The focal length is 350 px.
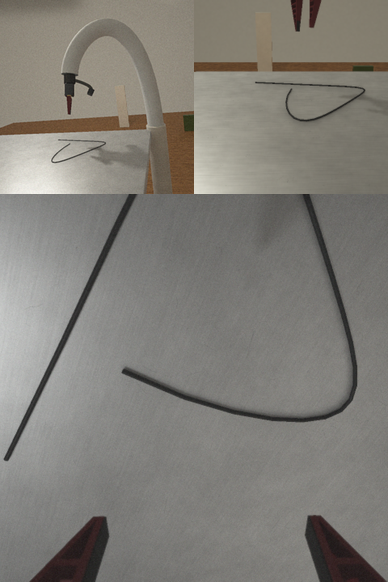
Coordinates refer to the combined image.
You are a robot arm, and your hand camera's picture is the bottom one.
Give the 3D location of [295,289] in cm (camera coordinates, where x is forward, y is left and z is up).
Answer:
(22.6, -6.5, 6.3)

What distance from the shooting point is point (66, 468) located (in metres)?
0.270

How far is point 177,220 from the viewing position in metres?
0.192

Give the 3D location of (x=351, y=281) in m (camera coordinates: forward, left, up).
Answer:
(0.230, -0.104, 0.070)

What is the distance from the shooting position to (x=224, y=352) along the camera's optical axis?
24.1 cm

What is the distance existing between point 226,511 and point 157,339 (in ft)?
0.623

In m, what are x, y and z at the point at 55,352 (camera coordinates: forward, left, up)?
(0.217, 0.083, 0.022)

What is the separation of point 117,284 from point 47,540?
0.232 m

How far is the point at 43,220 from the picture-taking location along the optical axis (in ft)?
0.595

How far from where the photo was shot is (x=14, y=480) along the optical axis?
268 millimetres

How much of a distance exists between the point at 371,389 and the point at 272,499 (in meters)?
0.137

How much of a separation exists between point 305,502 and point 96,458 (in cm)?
21.1

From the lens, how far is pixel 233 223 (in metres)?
0.198

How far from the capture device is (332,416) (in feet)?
0.962

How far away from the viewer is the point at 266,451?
11.84 inches

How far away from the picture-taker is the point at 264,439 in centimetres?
29.3

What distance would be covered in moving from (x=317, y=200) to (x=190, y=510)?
10.29 inches
